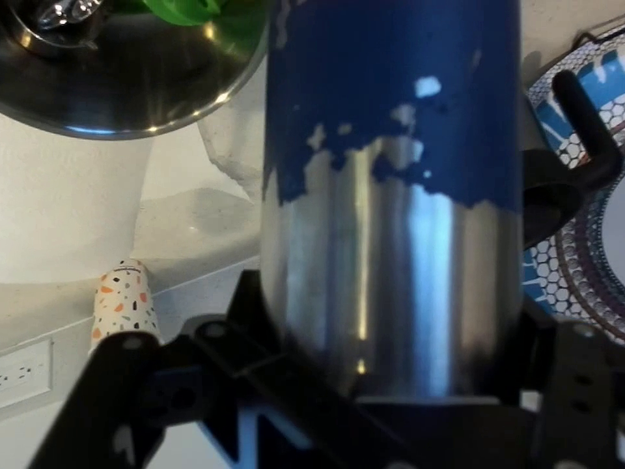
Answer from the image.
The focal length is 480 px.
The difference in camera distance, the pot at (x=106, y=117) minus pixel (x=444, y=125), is seventeen centimetres.
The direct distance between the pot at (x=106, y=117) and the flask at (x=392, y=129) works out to twenty-three centimetres.
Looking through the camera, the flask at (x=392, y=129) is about eleven centimetres away.
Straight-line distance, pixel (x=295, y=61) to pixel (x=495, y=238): seven centimetres.
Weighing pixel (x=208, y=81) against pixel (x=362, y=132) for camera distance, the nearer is pixel (x=362, y=132).
